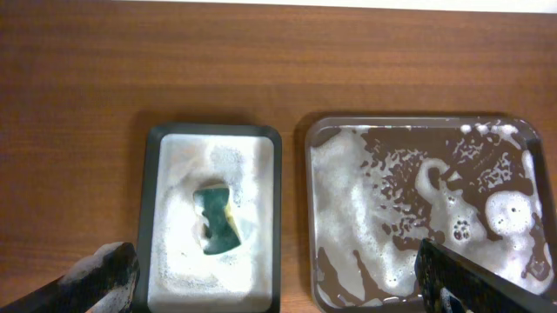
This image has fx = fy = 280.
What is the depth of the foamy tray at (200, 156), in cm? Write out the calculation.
Physical span ~ 19.7 cm
Edges: (140, 217), (279, 219)
Apparent span = sqrt((279 - 140)**2 + (219 - 217)**2) = 139 px
Distance from the camera = focal length * physical span / apparent span = 280 * 19.7 / 139 = 39.7 cm
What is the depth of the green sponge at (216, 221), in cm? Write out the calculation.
Physical span ~ 9.0 cm
Edges: (210, 187), (223, 252)
Apparent span = sqrt((223 - 210)**2 + (252 - 187)**2) = 66 px
Distance from the camera = focal length * physical span / apparent span = 280 * 9.0 / 66 = 38.2 cm
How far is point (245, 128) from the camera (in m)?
0.418
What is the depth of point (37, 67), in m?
0.430
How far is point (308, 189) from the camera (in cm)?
43.3
